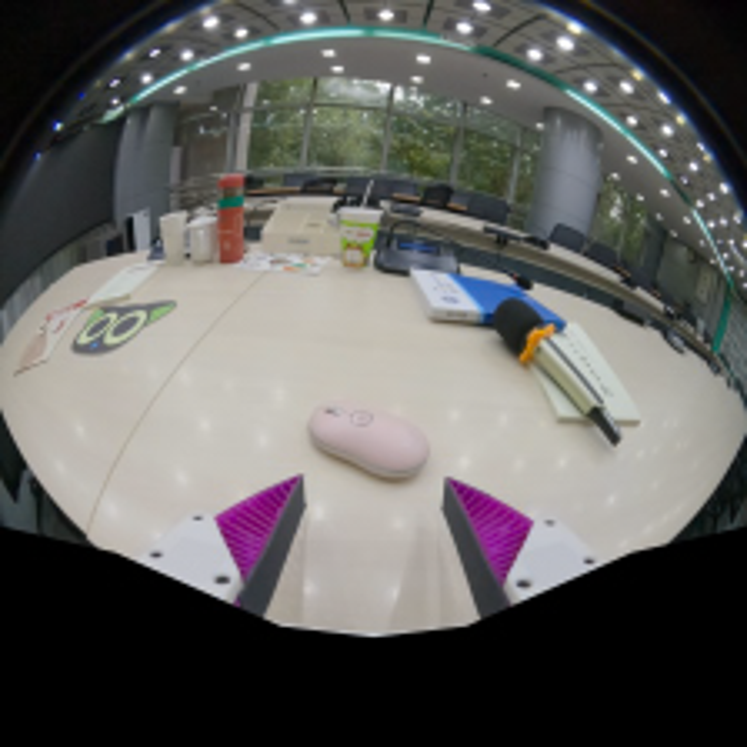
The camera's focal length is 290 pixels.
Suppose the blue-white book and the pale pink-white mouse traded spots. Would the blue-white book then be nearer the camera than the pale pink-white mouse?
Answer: Yes.
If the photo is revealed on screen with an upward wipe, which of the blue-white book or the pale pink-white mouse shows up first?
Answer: The pale pink-white mouse.
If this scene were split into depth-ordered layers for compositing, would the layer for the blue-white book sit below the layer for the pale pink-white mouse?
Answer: Yes.
